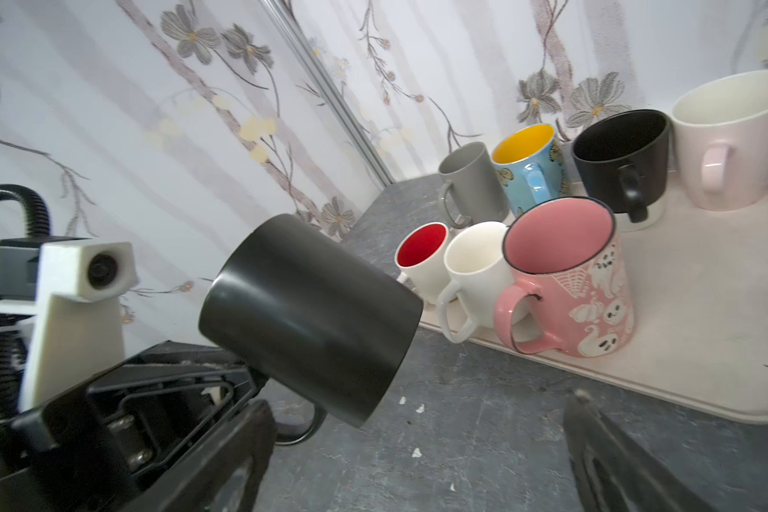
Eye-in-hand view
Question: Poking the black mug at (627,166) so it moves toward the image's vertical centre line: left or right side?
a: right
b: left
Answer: a: right

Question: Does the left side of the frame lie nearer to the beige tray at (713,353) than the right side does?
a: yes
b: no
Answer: b: no

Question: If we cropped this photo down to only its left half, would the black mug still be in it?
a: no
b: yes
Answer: a: no

